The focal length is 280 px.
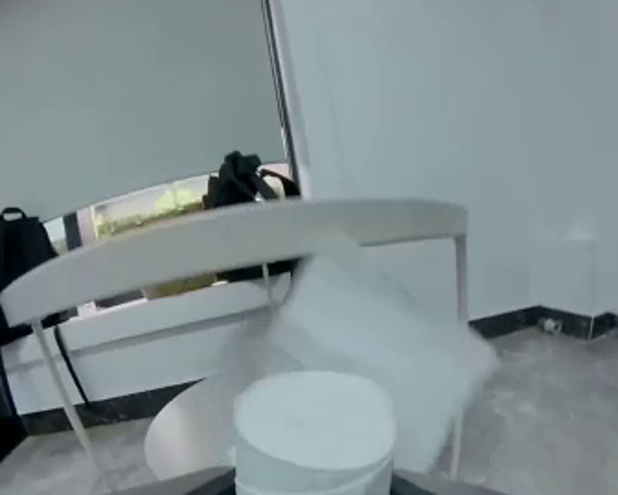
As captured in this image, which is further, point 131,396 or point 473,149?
point 473,149

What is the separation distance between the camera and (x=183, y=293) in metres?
0.820

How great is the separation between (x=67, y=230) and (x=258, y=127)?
35.02 inches

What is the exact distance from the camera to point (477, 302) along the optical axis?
0.990 metres

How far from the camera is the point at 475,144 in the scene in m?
1.008

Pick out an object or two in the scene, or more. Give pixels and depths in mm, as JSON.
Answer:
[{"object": "roll", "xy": [309, 483], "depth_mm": 60}]

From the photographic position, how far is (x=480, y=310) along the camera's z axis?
3.257 ft

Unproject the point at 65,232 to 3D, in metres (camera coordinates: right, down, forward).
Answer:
(-1.019, -0.128, 0.992)

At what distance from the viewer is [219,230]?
126mm

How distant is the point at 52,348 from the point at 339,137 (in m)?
1.201

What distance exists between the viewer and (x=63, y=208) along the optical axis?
0.955m

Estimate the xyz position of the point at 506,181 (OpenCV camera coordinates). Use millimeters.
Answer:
(789, -311, 1030)

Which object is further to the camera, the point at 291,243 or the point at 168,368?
the point at 168,368

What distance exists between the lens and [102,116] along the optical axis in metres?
0.997

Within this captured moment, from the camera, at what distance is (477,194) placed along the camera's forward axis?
3.279ft

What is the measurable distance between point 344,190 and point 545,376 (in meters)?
0.852

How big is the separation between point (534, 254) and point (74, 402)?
1.954 m
